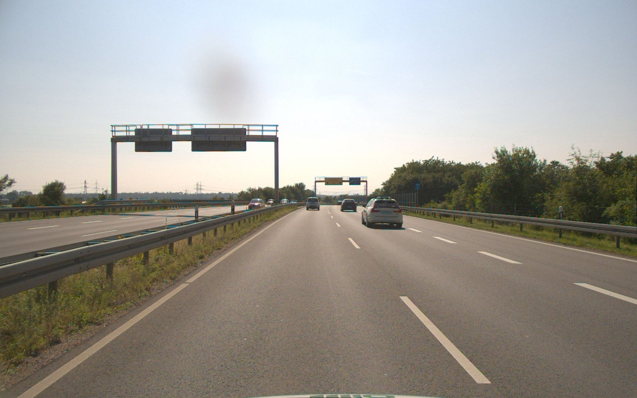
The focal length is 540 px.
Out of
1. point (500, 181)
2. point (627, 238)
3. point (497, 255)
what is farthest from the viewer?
point (500, 181)

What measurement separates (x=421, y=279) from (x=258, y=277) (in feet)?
10.4

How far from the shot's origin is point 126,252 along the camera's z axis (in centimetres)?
856

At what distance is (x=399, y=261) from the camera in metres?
13.2

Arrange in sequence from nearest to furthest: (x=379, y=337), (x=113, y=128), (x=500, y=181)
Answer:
(x=379, y=337)
(x=500, y=181)
(x=113, y=128)

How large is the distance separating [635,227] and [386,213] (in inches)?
489

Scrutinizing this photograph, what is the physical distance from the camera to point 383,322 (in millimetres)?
6698

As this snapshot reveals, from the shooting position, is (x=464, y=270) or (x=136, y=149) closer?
(x=464, y=270)

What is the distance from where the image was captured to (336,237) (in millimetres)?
20815

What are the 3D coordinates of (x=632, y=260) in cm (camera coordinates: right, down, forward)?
(837, 168, 1451)

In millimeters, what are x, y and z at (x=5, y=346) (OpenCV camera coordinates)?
(-2975, 1341, 5015)

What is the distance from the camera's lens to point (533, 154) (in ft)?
105

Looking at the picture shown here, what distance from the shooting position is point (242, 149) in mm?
51446

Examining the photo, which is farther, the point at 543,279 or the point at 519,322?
the point at 543,279

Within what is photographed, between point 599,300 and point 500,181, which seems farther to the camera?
point 500,181

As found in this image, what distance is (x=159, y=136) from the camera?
50625 millimetres

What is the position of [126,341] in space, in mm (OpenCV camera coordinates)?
(-2097, 1480, 5695)

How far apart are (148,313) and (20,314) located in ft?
4.96

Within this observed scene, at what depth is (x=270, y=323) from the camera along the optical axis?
259 inches

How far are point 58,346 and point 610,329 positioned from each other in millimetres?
6307

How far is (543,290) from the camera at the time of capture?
9245 millimetres

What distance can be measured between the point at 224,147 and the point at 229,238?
112 feet

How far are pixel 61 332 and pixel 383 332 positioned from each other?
11.5 feet
